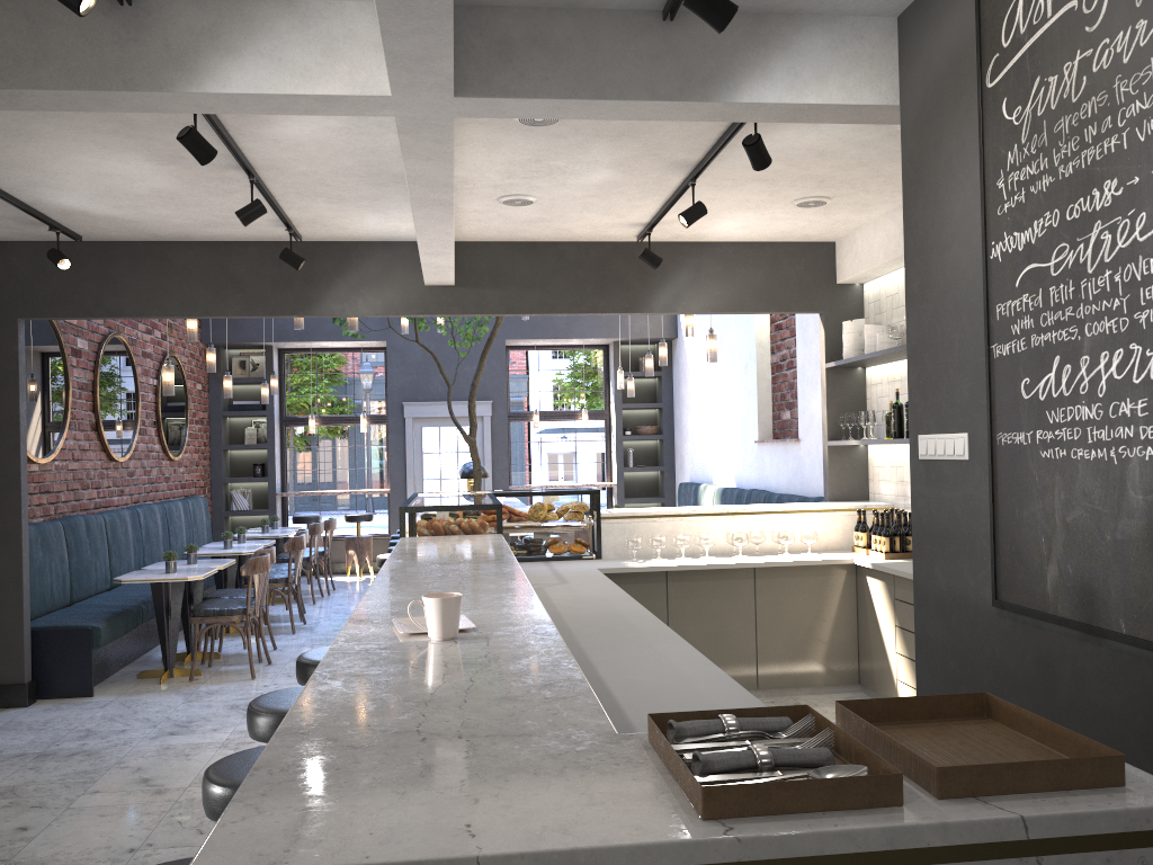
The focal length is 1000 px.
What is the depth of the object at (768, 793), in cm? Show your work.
Opposite edges: (671, 774), (890, 763)
Real size ≈ 27.6 cm
Apparent size = √((890 - 671)² + (774 - 763)²) = 219 px
Depth = focal length × real size / apparent size = 1000 × 27.6 / 219 = 126.0 cm
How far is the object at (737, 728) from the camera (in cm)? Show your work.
Opposite edges: (666, 732), (791, 720)
Real size ≈ 17.1 cm
Apparent size = √((791 - 666)² + (732 - 720)²) = 126 px
Depth = focal length × real size / apparent size = 1000 × 17.1 / 126 = 135.7 cm
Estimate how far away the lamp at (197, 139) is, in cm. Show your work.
Opposite edges: (185, 126), (215, 158)
Real size ≈ 17.0 cm
Apparent size = √((215 - 185)² + (158 - 126)²) = 44 px
Depth = focal length × real size / apparent size = 1000 × 17.0 / 44 = 386.4 cm
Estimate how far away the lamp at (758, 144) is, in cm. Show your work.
Opposite edges: (754, 123), (771, 164)
Real size ≈ 18.5 cm
Apparent size = √((771 - 754)² + (164 - 123)²) = 44 px
Depth = focal length × real size / apparent size = 1000 × 18.5 / 44 = 420.5 cm
